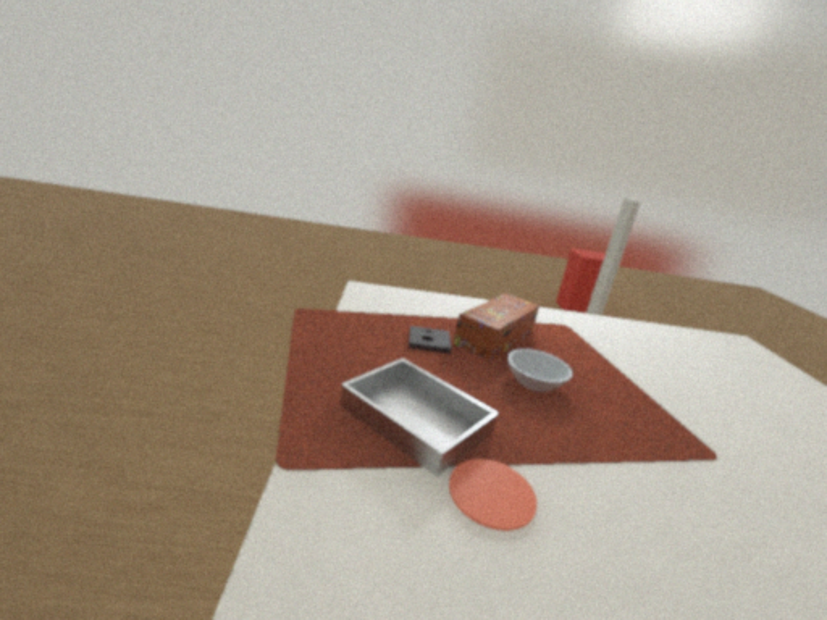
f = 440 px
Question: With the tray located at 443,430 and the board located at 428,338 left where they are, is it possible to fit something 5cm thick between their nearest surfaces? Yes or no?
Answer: yes

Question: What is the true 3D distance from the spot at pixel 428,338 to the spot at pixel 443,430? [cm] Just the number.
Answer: 24

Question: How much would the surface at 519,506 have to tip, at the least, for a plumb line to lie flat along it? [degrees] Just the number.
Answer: 90

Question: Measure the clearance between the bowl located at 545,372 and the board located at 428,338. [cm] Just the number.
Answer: 9

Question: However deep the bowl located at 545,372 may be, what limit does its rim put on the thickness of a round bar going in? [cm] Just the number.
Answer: 9

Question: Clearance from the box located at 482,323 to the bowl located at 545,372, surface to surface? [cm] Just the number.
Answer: 3

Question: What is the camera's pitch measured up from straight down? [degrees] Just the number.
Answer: 68

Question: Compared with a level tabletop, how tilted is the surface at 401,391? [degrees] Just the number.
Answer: 0

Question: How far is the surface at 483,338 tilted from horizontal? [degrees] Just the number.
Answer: 90

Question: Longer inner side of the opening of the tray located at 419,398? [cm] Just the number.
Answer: 15

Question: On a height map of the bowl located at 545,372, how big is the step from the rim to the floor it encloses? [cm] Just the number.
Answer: 3

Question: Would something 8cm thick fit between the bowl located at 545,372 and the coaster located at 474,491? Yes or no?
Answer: yes

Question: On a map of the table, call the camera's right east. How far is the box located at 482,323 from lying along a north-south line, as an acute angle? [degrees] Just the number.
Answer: 34

